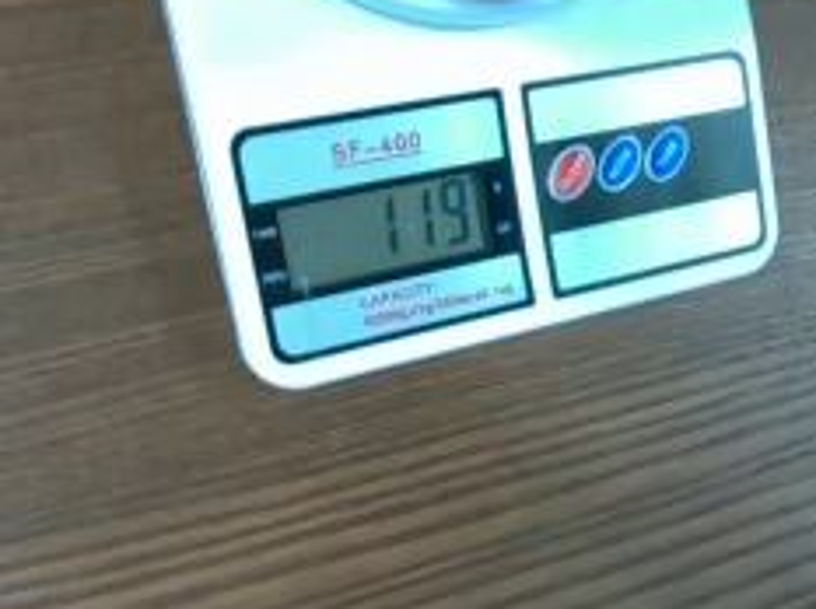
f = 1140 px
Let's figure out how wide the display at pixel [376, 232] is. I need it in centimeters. About 2.0 centimeters.
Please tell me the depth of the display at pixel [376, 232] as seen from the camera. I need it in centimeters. Its depth is about 27.3 centimeters.
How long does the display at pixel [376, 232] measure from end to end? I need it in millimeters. Estimated 51 millimeters.
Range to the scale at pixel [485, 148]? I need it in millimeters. It's about 282 millimeters away.
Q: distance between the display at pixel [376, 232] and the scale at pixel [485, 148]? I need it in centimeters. About 3.4 centimeters.
